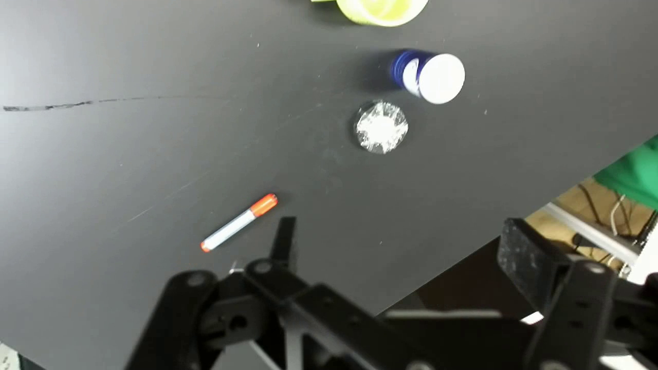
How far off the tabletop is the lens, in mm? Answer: 508
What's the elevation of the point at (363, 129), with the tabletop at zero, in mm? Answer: 18
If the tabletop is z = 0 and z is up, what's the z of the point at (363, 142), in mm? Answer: 17
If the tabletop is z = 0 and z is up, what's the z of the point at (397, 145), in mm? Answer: 18
